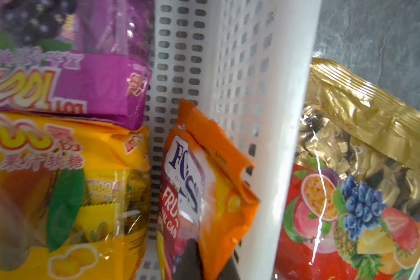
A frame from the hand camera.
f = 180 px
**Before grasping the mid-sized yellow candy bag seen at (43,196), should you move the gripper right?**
no

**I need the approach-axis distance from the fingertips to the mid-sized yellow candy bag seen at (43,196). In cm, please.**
Approx. 3.2cm.

